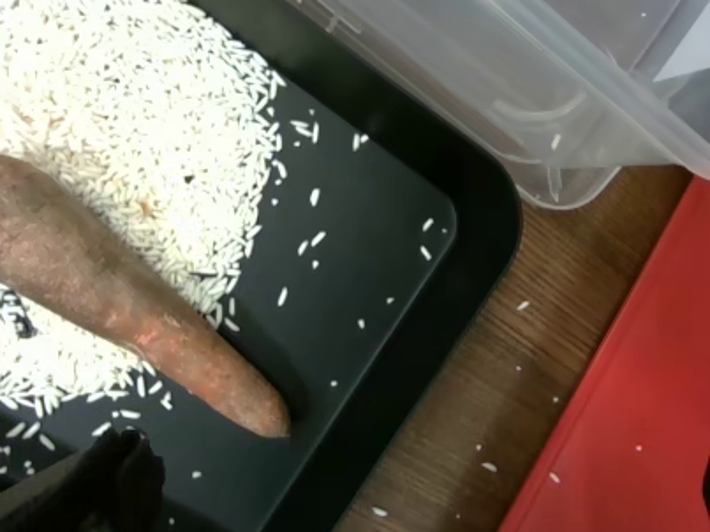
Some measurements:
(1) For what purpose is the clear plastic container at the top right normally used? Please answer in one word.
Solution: Storage
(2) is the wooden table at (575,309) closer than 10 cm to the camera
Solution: No.
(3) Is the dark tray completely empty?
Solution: No, the dark tray is not empty.
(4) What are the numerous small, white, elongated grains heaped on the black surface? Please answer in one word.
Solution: Rice
